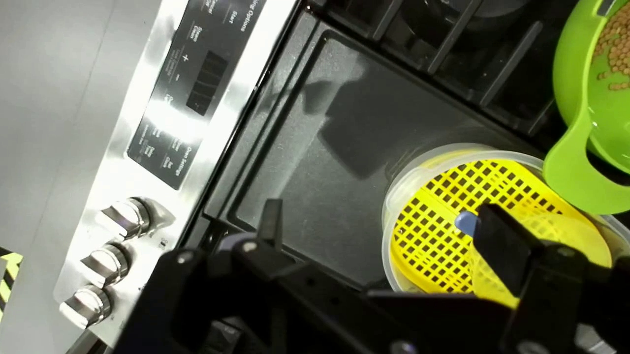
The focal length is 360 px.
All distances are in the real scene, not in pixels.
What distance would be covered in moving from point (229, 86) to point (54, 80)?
135.2 cm

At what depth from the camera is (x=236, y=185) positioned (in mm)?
390

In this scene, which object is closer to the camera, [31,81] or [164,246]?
[164,246]

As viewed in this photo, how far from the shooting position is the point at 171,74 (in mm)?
406

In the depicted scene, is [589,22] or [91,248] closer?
[589,22]

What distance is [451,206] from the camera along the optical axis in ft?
1.192

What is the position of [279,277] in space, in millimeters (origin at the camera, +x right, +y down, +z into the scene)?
(-9, 26, 92)

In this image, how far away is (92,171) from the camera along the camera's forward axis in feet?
4.727

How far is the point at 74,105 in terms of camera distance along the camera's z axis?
1.381m

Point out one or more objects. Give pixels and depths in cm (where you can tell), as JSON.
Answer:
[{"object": "clear container", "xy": [418, 174]}, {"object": "green bowl", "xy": [571, 69], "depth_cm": 26.4}, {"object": "yellow bowl", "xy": [443, 236], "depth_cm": 36.8}, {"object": "flat griddle plate", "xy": [339, 207], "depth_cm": 39.1}]

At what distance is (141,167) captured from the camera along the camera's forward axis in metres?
0.437

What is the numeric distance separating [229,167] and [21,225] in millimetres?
1676

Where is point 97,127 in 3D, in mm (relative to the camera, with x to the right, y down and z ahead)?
(-837, -193, 1389)

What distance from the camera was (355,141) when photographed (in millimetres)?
368

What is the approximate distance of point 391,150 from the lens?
368 millimetres

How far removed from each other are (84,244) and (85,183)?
1.161m

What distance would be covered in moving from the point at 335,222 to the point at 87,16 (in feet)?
4.477

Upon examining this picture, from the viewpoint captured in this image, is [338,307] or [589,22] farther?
[589,22]
